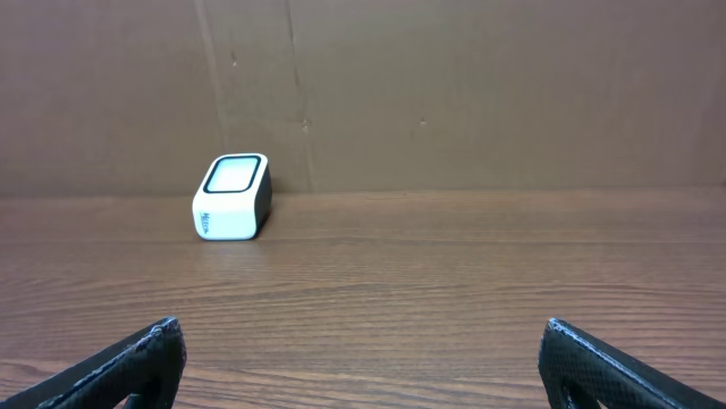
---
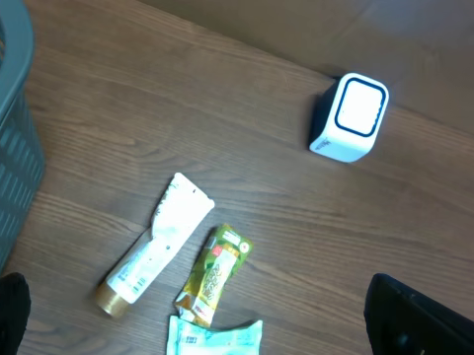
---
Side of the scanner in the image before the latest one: left.
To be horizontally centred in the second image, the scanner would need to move left.
